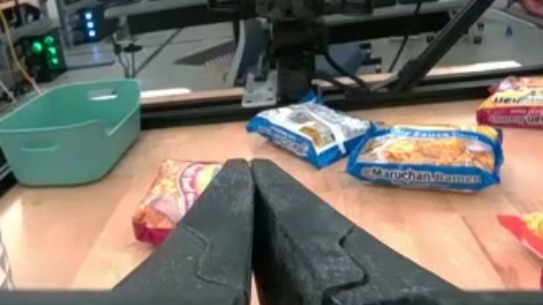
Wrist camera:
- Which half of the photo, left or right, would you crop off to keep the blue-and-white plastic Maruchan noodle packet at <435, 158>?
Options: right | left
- left
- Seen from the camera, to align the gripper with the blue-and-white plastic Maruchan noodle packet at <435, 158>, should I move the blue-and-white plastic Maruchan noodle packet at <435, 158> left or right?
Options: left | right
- left
